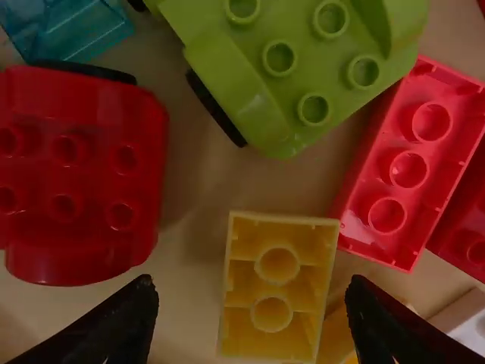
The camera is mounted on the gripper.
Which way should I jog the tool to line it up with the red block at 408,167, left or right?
To reach the red block at 408,167, the hand has to go right.
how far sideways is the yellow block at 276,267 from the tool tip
The TCP must translate sideways to align with the yellow block at 276,267, by 0.8 centimetres right.
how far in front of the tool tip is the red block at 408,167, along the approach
The forward distance from the fingertips along the tool axis to the red block at 408,167 is 2.3 centimetres.
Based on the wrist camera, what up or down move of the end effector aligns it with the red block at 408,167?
In the tool frame, the up-or-down offset from the tool line to the red block at 408,167 is 3.4 centimetres up.
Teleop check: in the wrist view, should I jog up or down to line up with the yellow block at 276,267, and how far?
The end-effector-frame vertical offset from the gripper line to the yellow block at 276,267 comes out to 1.0 centimetres up.
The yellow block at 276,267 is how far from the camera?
From the viewpoint of this photo, the yellow block at 276,267 is 9.1 centimetres away.
